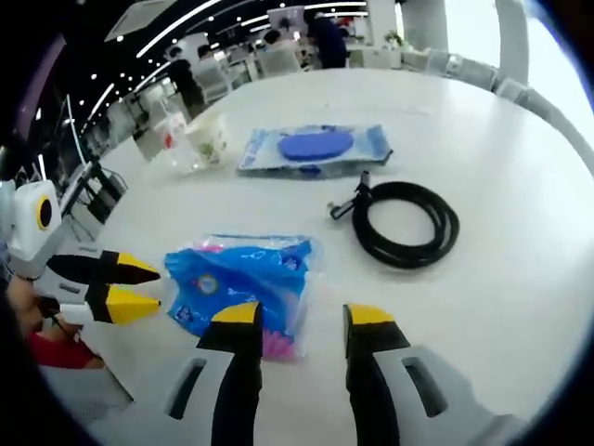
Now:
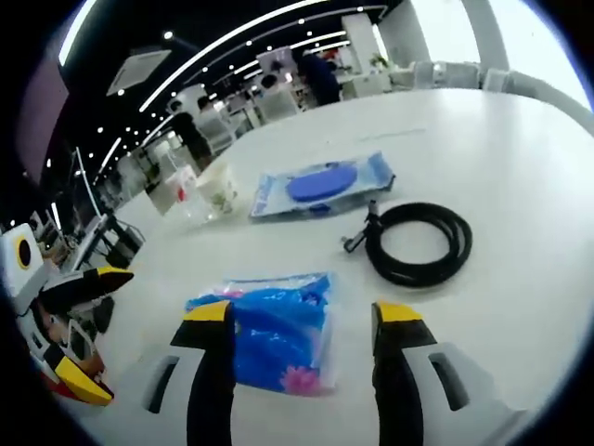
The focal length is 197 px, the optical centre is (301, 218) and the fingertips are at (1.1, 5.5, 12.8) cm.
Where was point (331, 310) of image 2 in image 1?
[311, 278]
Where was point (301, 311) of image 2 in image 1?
[280, 275]
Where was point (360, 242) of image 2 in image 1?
[348, 210]
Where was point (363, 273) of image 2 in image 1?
[347, 242]
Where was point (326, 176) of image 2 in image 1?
[321, 138]
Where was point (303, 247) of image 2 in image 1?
[288, 207]
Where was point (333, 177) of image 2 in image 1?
[328, 141]
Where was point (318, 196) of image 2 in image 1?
[310, 157]
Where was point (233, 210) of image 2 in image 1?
[220, 161]
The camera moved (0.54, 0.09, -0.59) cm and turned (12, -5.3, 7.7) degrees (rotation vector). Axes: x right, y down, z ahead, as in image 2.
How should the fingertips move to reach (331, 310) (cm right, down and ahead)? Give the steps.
In image 1: (311, 278)
Lens distortion: too large to triangulate
Estimated depth ≈ 14.9 cm
Right of the camera ≈ 2.5 cm
Down from the camera ≈ 7.6 cm
From the fingertips = (right, down, depth) − fingertips = (2.5, 7.6, 14.9) − (1.1, 5.5, 12.8) = (1.4, 2.1, 2.1) cm
Is that point where the fingertips would close? no
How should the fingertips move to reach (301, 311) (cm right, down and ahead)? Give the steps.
In image 1: (280, 275)
Lens distortion: too large to triangulate
Estimated depth ≈ 13.9 cm
Right of the camera ≈ -0.1 cm
Down from the camera ≈ 7.1 cm
From the fingertips = (right, down, depth) − fingertips = (-0.1, 7.1, 13.9) − (1.1, 5.5, 12.8) = (-1.2, 1.6, 1.1) cm
Is that point where the fingertips would close? maybe
